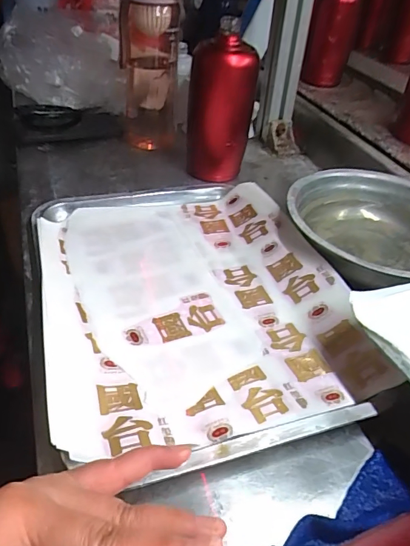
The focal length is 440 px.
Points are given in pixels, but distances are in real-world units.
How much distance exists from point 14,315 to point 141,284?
708mm

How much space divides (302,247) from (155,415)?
0.234 metres

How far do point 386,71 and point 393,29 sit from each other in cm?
19.8

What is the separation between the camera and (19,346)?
35.41 inches

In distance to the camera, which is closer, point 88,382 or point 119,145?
point 88,382

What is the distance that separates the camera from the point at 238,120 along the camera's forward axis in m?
0.588

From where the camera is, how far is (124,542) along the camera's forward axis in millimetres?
176

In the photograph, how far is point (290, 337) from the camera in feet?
1.267

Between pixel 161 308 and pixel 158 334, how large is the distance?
0.103 ft

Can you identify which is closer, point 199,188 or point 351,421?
point 351,421

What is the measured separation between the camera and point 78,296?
1.290ft

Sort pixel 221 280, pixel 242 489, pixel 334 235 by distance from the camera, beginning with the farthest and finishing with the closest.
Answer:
pixel 334 235 > pixel 221 280 > pixel 242 489

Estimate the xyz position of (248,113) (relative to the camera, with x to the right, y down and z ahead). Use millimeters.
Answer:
(57, -209, 579)

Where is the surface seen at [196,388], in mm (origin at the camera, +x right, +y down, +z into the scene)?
(-7, 90, 335)

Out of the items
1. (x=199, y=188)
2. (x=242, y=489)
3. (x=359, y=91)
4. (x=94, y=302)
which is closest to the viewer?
(x=242, y=489)

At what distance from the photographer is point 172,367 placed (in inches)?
13.76

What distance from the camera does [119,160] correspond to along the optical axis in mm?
640

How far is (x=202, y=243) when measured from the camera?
48.8 cm

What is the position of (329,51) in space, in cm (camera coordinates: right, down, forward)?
(23.6, -42.2, 85.1)

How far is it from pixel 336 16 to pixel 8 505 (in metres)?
0.903

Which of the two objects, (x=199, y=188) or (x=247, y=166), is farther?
(x=247, y=166)

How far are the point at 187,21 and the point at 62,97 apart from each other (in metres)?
0.439

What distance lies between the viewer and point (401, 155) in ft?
2.107
